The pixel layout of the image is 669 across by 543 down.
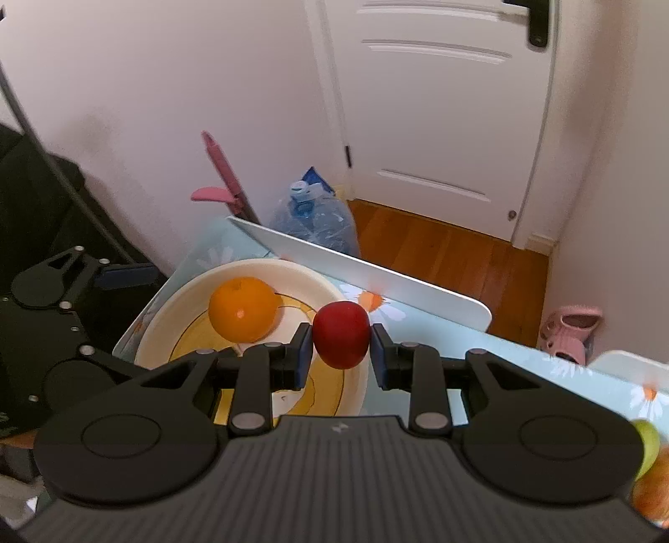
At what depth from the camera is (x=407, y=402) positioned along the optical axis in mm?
211

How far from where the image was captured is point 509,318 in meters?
1.005

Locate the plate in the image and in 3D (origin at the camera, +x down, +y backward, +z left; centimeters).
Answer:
(176,305), at (4.6, -26.2, 15.2)

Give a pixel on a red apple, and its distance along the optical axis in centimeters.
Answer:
(342, 334), 13.1 centimeters

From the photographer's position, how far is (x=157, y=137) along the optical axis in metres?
0.616

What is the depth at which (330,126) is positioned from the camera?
4.026 feet

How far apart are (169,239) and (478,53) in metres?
1.043

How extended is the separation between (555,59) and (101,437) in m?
1.052

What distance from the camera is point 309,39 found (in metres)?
0.927

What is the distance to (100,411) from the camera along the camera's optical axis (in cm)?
4.7

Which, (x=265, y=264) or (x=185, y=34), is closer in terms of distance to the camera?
(x=265, y=264)

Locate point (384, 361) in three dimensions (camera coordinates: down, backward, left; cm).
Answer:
(3.6, -10.2, -1.6)

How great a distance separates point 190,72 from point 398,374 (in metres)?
0.824

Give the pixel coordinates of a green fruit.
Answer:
[646, 445]

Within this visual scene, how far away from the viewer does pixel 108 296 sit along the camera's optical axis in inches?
17.78

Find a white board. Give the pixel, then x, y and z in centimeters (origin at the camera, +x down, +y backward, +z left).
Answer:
(368, 272), at (1.3, -25.4, -2.5)

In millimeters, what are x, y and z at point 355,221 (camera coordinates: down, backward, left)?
(-160, -1419, -80)

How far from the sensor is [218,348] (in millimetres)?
255

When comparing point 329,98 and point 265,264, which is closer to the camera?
point 265,264

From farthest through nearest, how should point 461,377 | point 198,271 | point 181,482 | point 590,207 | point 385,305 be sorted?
1. point 590,207
2. point 198,271
3. point 385,305
4. point 461,377
5. point 181,482

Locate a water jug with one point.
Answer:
[314,213]

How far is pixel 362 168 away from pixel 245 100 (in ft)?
2.167
